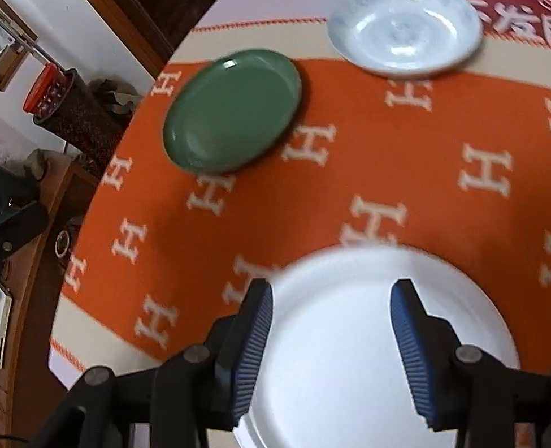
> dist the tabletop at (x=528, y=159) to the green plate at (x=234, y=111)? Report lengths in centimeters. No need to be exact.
32 centimetres.
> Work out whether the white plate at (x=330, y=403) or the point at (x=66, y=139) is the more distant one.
The point at (x=66, y=139).
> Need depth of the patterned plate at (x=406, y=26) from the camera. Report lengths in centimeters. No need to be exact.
34 centimetres.
